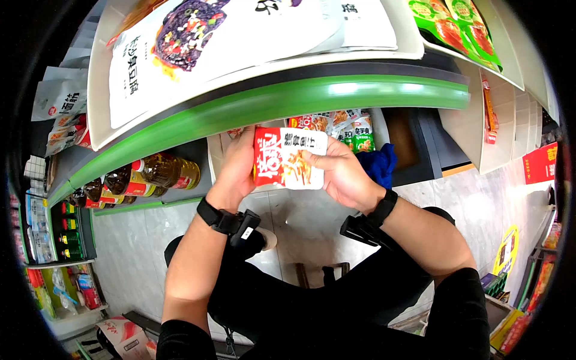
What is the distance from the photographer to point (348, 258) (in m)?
0.702

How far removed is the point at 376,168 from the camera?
1.388 ft

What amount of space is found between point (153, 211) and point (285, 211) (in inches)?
29.14

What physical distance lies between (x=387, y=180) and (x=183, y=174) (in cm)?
61.8

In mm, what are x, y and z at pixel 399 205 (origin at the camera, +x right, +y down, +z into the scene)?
(163, 37, 231)

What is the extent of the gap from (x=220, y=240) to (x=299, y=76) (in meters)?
0.254

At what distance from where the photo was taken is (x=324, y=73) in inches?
6.26

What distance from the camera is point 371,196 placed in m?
0.240

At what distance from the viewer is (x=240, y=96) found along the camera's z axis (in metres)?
0.169

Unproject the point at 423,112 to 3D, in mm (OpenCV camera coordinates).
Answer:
(326, -161, 332)

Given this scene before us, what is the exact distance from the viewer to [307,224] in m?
0.742

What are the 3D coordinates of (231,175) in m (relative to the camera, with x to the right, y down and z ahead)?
(-0.084, -0.007, 0.268)

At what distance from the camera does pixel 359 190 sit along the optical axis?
24.1 cm

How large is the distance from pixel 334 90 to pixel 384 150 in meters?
0.331

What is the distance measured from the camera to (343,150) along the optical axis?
0.263m

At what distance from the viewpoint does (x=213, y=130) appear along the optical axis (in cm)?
19.6

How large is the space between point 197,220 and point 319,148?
218 mm
